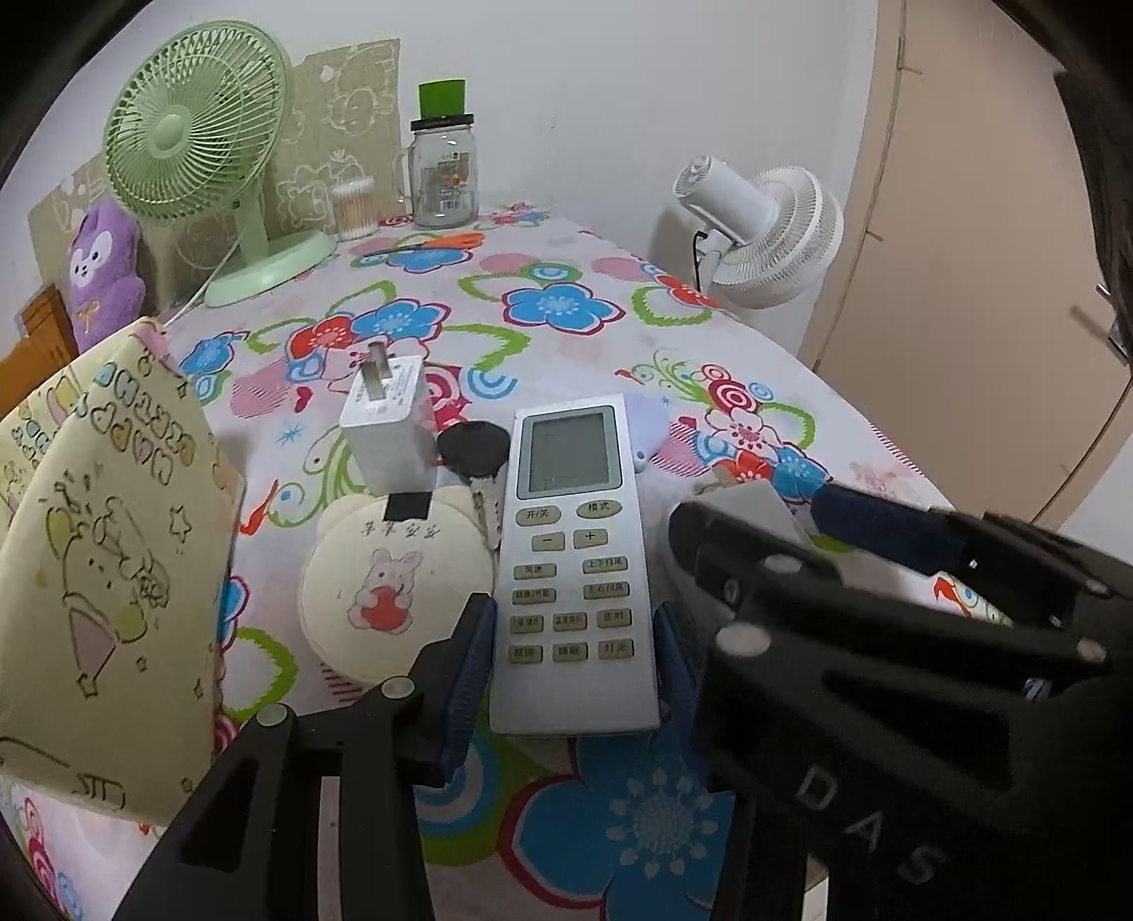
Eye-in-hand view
- Please work out how wide the white remote control at column 572, row 669 is.
- The white remote control at column 572, row 669: about 39 mm.
- Guess how far the round bunny coaster at column 383, row 589 is from the lens.
- Its depth is about 133 mm.
- For this image, determine the depth of the white remote control at column 572, row 669.
- Maybe 101 mm.
